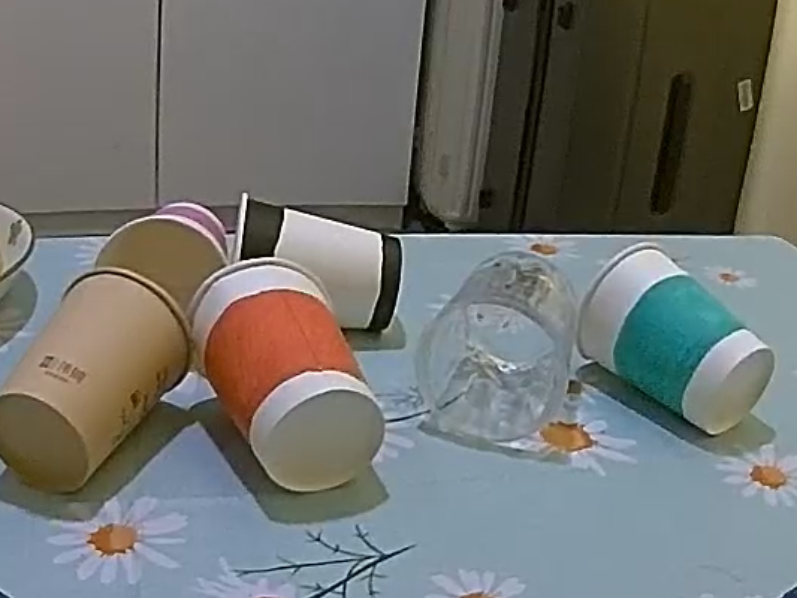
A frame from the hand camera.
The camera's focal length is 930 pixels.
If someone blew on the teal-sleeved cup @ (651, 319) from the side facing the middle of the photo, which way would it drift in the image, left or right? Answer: right
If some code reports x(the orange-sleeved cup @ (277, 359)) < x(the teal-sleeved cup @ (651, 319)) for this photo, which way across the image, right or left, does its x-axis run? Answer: right
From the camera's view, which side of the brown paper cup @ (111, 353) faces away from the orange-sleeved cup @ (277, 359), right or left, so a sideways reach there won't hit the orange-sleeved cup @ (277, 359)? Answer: left
